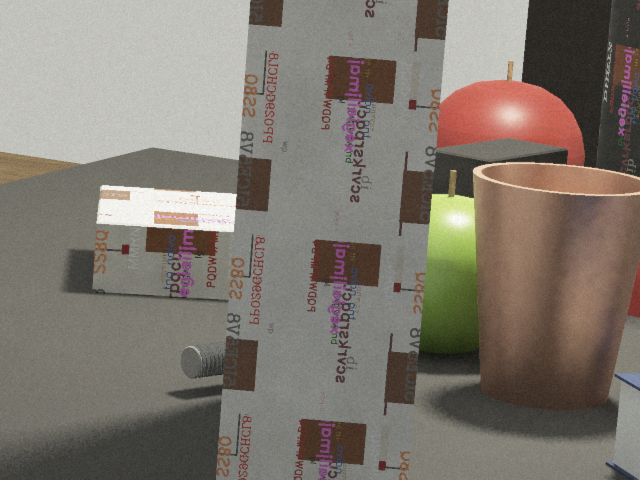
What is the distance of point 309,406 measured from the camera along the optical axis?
0.74 m

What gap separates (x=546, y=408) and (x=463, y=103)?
13.39 inches

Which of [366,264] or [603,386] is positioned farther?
[603,386]

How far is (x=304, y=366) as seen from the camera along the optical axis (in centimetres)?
74.2

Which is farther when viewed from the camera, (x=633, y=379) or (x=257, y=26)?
(x=633, y=379)

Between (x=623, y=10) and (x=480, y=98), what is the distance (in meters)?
0.16

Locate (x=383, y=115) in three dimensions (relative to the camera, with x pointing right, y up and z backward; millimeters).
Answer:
(17, 34, -729)

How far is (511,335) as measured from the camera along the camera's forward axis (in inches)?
37.77

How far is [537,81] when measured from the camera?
323.0cm

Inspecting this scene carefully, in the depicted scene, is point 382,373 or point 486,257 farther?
point 486,257

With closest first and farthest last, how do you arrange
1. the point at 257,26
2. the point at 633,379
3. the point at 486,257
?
the point at 257,26 < the point at 633,379 < the point at 486,257

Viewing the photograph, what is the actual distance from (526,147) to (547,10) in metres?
2.04

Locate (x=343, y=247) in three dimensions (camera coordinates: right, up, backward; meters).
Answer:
(0.007, -0.002, -0.736)

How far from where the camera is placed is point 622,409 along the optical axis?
0.89 m

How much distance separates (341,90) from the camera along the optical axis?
728mm

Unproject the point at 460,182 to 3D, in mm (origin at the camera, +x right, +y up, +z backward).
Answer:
(61, 25, -1156)

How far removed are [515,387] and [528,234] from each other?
0.06 meters

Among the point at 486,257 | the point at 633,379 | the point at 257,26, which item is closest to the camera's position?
the point at 257,26

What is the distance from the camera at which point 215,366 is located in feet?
3.09

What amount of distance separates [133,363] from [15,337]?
54 mm

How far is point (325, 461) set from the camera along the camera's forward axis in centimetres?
74.7

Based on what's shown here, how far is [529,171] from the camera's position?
1.00 metres
